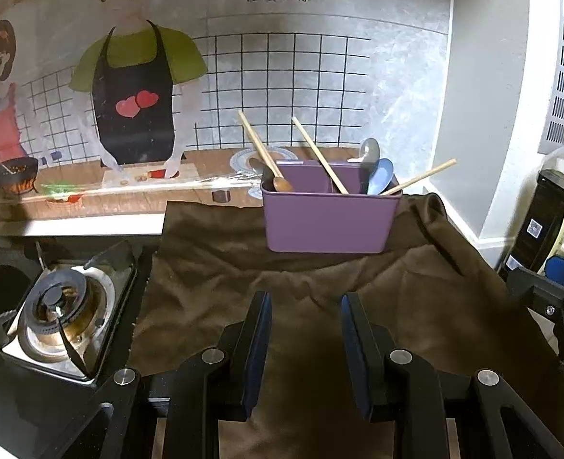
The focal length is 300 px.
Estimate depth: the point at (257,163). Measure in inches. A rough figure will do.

20 inches

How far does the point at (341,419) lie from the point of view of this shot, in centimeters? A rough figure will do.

23 centimeters

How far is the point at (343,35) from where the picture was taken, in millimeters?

380 millimeters

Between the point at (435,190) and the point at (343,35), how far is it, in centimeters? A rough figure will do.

32 centimeters

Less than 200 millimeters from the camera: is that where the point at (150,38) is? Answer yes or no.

no

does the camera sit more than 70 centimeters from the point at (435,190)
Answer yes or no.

no

